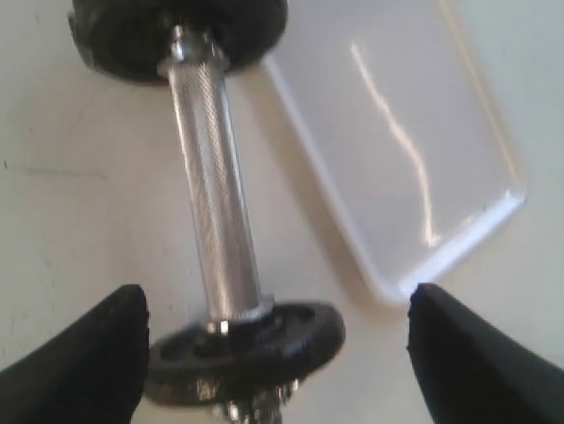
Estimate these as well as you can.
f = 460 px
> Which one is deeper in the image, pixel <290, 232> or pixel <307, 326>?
pixel <290, 232>
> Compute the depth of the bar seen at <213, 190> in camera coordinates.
19.6cm
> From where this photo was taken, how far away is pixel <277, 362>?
16.4cm
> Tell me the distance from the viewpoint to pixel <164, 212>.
25.2cm
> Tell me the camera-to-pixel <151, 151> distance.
25.3cm
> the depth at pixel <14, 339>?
21.2cm
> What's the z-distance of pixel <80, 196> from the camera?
23.2cm
